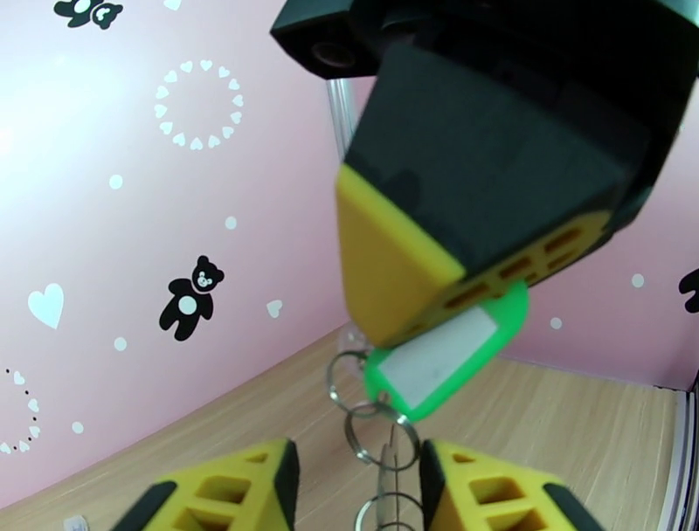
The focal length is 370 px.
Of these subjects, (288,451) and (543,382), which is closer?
(288,451)

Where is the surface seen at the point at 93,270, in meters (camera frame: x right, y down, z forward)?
(-0.407, -0.006, 0.446)

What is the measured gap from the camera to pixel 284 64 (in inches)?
25.90

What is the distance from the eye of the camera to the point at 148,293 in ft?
1.70

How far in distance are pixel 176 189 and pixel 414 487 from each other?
560mm

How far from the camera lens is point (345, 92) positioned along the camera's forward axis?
0.73 meters

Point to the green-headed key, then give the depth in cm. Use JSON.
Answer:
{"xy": [447, 360], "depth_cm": 8.1}

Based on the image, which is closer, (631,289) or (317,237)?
(631,289)

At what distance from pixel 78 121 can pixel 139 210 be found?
0.19 m

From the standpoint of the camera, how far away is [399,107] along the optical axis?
68 millimetres

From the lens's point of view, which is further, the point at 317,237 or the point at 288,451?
the point at 317,237

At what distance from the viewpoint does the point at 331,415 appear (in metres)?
0.52

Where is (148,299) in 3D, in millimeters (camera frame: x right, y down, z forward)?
(-340, 40, 518)

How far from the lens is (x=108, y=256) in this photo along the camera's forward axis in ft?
1.52

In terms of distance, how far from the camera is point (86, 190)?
42.4 cm

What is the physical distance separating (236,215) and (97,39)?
1.435 ft

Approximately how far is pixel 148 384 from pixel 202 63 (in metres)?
0.57

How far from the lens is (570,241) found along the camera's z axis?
61mm
